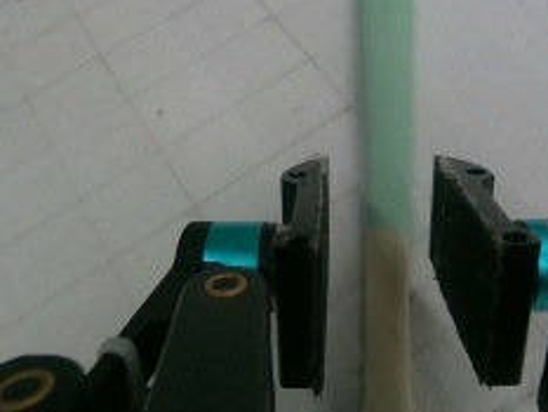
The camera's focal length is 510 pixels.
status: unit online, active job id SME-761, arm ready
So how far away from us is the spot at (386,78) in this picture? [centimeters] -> 12.6
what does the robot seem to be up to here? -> it looks like it's lining up its open jaws to grab the long green and tan object.
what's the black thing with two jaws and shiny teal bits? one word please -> gripper
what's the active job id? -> the active job id is SME-761.
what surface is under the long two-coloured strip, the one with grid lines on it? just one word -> tiles
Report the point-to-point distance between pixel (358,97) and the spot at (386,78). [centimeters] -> 0.9
